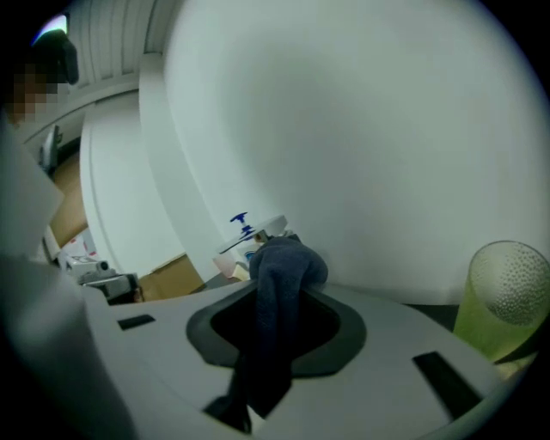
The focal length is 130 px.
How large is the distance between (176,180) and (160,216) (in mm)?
393

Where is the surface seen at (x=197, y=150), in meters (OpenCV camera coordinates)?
(-0.315, -0.269, 0.444)

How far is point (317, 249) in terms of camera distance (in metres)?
0.229

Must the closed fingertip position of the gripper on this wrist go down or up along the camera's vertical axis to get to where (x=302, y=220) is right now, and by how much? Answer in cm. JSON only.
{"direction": "up", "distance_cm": 4.8}

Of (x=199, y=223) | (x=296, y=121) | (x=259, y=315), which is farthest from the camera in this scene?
(x=199, y=223)

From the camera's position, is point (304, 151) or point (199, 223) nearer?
point (304, 151)

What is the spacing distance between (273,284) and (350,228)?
13.7 cm

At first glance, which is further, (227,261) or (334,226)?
(227,261)

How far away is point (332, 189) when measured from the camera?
6.35 inches

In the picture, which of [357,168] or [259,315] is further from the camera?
[357,168]

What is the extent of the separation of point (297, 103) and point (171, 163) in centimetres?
74.0

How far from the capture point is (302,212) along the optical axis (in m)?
0.218

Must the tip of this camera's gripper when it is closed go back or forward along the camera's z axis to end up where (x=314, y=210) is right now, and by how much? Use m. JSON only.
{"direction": "forward", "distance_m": 0.091}

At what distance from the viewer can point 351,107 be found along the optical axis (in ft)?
0.327

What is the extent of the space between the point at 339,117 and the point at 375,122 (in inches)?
1.54

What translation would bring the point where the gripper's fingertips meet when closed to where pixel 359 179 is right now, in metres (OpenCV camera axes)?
(0.104, -0.097, 0.024)

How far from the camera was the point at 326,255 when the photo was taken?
21.8 centimetres

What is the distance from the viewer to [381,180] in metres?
0.113

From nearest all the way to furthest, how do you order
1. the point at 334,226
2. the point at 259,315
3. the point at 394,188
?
the point at 259,315
the point at 394,188
the point at 334,226

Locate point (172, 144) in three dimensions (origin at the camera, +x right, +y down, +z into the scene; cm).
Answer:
(-58.8, -41.5, 56.6)

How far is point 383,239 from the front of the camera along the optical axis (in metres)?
0.135

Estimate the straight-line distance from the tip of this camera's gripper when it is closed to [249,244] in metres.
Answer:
0.150

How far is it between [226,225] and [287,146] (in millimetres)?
455

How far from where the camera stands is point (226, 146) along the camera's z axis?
11.49 inches

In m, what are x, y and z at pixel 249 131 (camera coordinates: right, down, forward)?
(-0.048, -0.162, 0.215)

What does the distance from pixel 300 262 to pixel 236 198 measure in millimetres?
314

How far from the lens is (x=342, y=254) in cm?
19.4
